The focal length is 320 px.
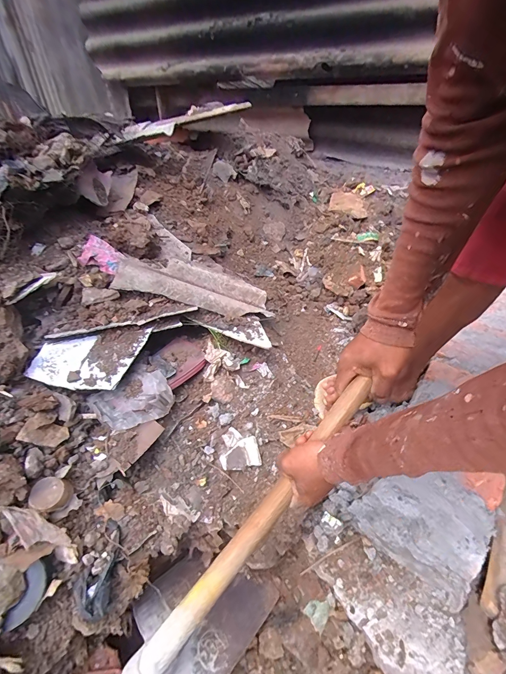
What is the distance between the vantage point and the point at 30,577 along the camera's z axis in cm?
41.5

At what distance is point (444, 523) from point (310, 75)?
250.2cm

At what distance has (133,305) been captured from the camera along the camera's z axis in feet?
1.970

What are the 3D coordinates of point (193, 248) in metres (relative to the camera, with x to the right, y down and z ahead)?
(-0.145, -0.217, 0.794)

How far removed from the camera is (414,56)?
174.6cm

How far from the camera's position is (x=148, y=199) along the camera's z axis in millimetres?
832

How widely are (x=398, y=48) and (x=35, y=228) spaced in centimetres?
214.9

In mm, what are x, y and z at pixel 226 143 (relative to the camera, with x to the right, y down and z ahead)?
(-94, -699, 1168)

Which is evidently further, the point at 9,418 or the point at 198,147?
the point at 198,147

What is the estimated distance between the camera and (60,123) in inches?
27.26

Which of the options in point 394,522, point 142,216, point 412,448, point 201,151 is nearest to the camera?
point 412,448

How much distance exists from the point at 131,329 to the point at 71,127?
1.561 ft

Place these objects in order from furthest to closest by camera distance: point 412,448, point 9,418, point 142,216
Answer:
point 142,216
point 9,418
point 412,448

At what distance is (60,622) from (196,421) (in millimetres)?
321

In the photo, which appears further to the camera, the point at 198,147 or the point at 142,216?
the point at 198,147

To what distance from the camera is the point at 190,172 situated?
3.299ft

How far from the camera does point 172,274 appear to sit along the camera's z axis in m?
0.683

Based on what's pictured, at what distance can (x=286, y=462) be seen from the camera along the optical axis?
0.382 m

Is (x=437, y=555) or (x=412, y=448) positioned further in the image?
(x=437, y=555)

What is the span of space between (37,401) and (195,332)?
0.318 m

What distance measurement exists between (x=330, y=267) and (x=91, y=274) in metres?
0.663

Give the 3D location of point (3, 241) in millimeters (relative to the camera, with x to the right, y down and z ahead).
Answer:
(-399, -154, 518)

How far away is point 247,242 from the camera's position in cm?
98.8
